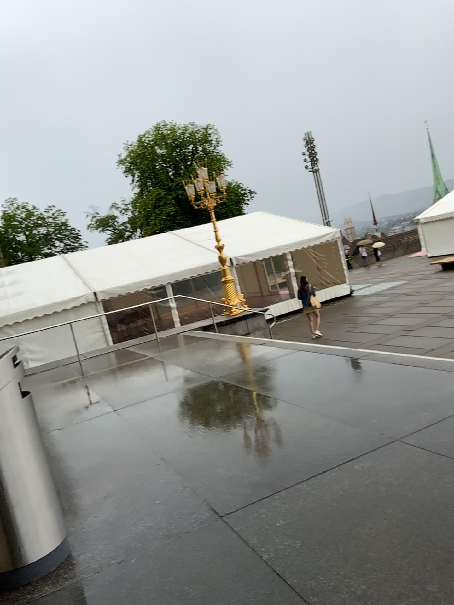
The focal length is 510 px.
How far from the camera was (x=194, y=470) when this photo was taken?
376 centimetres

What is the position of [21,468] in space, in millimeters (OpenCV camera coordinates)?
(-1126, 912, 2758)

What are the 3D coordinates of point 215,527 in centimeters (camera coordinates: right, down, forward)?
(-7, 131, 292)

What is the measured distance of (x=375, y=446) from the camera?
351 centimetres

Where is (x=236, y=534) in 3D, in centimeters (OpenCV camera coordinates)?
(5, 129, 279)

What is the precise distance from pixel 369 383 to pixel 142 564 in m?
2.99

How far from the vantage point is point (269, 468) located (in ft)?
11.6

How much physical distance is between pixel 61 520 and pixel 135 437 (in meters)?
1.46

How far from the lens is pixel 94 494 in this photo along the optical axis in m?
3.69

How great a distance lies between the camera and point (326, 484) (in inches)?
123

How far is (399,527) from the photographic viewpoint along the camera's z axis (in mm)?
2508

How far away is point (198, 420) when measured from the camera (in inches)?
189

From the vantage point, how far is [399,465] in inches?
124

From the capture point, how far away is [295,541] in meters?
2.60
